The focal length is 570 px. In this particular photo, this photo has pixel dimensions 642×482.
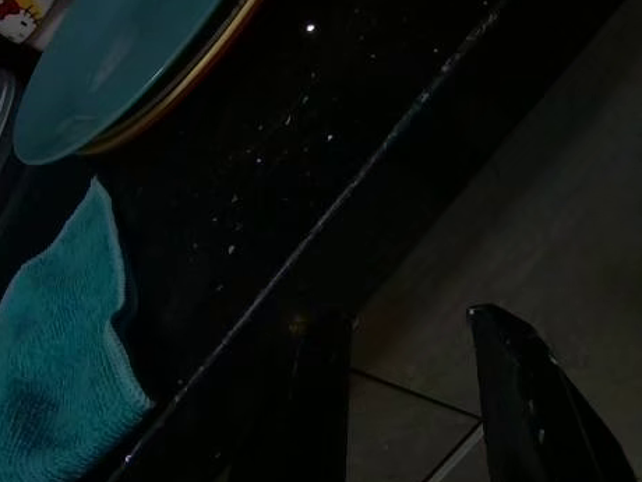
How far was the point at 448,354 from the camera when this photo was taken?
0.303 meters

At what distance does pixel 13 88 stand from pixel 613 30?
1.579 feet

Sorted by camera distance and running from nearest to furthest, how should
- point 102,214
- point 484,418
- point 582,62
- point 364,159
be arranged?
point 484,418, point 364,159, point 582,62, point 102,214

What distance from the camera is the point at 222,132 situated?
0.842 ft

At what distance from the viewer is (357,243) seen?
0.193m

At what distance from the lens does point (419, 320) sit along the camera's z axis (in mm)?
273

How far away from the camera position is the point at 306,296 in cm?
19.6

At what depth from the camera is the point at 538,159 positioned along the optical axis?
0.245 meters

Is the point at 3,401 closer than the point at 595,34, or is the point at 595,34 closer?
the point at 595,34

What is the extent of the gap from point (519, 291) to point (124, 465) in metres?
0.210

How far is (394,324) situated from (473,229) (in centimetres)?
5.8

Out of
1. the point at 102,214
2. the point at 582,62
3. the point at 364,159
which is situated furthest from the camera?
the point at 102,214

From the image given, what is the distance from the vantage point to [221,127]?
25.8 cm

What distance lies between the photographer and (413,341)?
281 mm

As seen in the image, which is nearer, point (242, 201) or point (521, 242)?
point (242, 201)

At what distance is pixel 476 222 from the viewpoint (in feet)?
0.821

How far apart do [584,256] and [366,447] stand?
167 mm

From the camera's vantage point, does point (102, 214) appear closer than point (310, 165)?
No

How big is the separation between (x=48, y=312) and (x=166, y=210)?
0.070 meters

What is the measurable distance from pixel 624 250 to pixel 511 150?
5.97 inches

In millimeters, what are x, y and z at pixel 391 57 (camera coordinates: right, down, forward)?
(24, -63, 194)

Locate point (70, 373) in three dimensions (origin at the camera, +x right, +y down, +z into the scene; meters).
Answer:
(-0.098, 0.052, 0.229)

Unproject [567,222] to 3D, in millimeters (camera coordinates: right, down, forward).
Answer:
(129, -10, 285)
